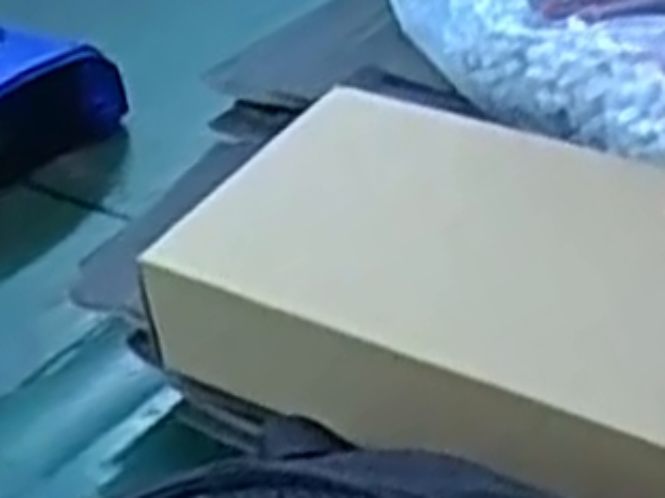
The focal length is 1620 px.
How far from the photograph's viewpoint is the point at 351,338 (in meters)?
0.529

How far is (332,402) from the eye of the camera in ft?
1.834

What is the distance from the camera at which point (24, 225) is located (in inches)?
30.92

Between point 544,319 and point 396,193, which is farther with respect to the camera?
point 396,193

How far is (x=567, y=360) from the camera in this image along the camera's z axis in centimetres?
49.6

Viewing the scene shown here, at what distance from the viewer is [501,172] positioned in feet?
1.895

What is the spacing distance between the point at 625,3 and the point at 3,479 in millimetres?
301

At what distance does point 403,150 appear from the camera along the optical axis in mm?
595

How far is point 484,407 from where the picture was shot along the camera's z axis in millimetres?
506

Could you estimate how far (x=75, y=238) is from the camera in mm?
770

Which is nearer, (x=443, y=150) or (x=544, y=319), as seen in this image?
(x=544, y=319)

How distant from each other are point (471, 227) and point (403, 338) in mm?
56

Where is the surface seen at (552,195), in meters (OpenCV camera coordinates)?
(0.076, -0.018, 0.560)

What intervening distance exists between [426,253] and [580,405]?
0.295ft

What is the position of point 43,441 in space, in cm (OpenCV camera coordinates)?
(-11.4, 7.6, 63.4)

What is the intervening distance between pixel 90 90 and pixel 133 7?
242 millimetres

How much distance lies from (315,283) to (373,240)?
2.7 cm

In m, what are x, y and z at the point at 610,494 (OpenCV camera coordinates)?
(0.084, 0.074, 0.487)

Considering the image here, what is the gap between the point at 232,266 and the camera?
55.7 centimetres

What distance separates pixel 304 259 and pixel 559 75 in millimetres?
122
